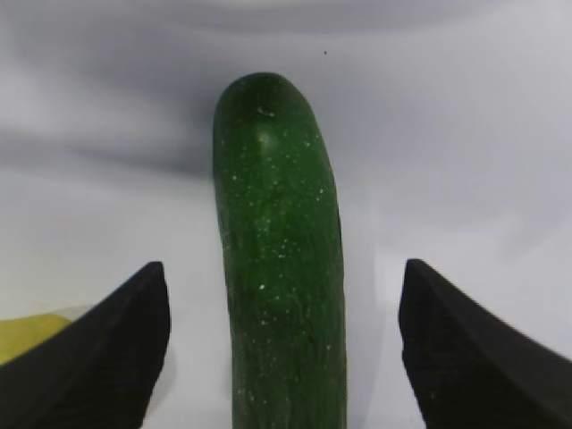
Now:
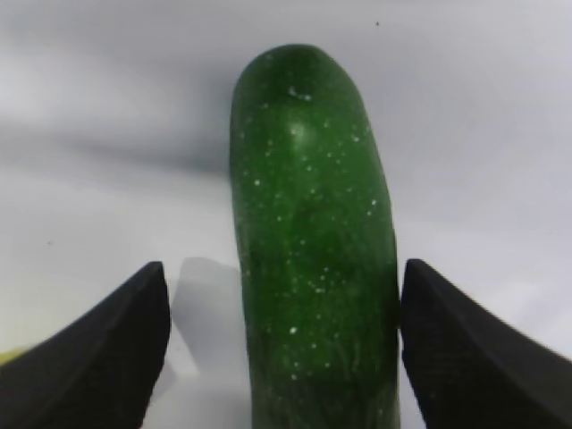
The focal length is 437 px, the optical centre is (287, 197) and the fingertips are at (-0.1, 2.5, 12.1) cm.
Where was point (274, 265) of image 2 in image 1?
[248, 239]
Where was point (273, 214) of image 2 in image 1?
[247, 201]
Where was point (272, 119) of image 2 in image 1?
[245, 130]
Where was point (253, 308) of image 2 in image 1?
[232, 278]
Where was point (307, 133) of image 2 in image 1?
[271, 141]
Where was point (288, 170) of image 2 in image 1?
[257, 168]
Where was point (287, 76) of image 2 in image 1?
[256, 98]
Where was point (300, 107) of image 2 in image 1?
[266, 121]
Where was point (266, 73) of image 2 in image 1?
[241, 96]
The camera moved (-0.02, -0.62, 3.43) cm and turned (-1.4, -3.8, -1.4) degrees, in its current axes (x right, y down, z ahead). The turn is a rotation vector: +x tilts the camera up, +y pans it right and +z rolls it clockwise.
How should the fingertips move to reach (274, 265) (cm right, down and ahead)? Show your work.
Match in image 1: (248, 239)
Lens distortion: small
With the camera's turn undone = (248, 239) rotated by (1.4, 3.8, 1.4) degrees = (276, 227)
Shift in y = 227 - 265 = -38 px
Pixels from centre = 227 - 197 = 30 px
Depth = (focal length · move down - pixels from centre · move ahead) / shift = (437 · (-0.62) - 30 · 3.43) / (-38) = (-270.94 - 102.9) / (-38) = -373.84 / (-38) = 9.8 cm
Right of the camera = (x - centre x) · depth / focal length = (274 - 287) · 9.8 / 437 = -0.3 cm
Down from the camera = (y - centre y) · depth / focal length = (265 - 197) · 9.8 / 437 = 1.5 cm
From the fingertips = (right, down, depth) - fingertips = (-0.3, 1.5, 9.8) - (-0.1, 2.5, 12.1) = (-0.2, -1.0, -2.3) cm
Between the fingers? no
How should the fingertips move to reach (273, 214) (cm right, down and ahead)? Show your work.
Match in image 1: (247, 201)
Lens distortion: small
With the camera's turn undone = (247, 201) rotated by (1.4, 3.8, 1.4) degrees = (276, 190)
Shift in y = 190 - 214 = -24 px
Pixels from centre = 190 - 197 = -7 px
Depth = (focal length · move down - pixels from centre · move ahead) / shift = (437 · (-0.62) - (-7) · 3.43) / (-24) = (-270.94 - (-24.01)) / (-24) = -246.93 / (-24) = 10.3 cm
Right of the camera = (x - centre x) · depth / focal length = (273 - 287) · 10.3 / 437 = -0.3 cm
Down from the camera = (y - centre y) · depth / focal length = (214 - 197) · 10.3 / 437 = 0.4 cm
From the fingertips = (right, down, depth) - fingertips = (-0.3, 0.4, 10.3) - (-0.1, 2.5, 12.1) = (-0.2, -2.1, -1.8) cm
Between the fingers? no
